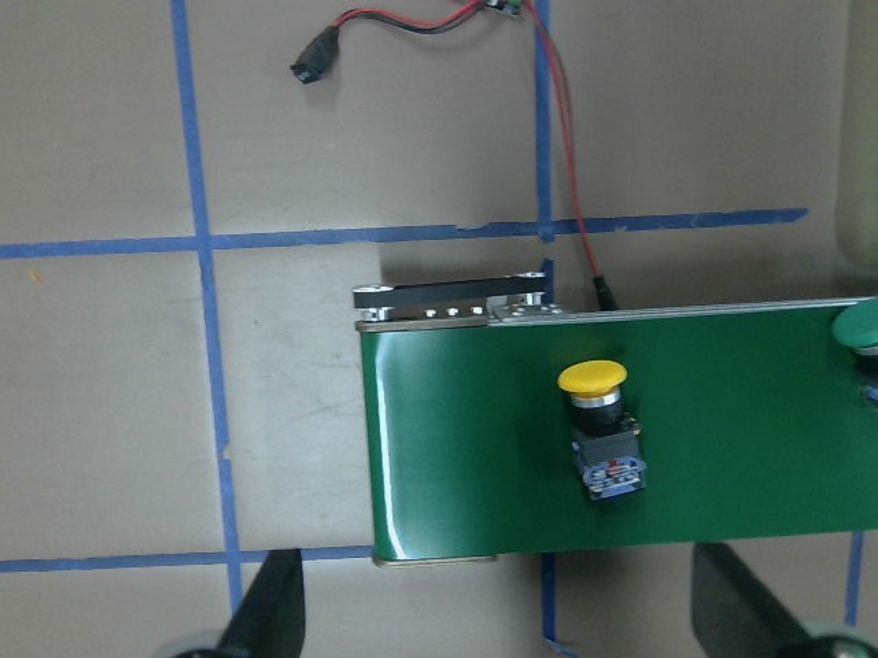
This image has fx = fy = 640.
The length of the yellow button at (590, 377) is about 0.038 metres.
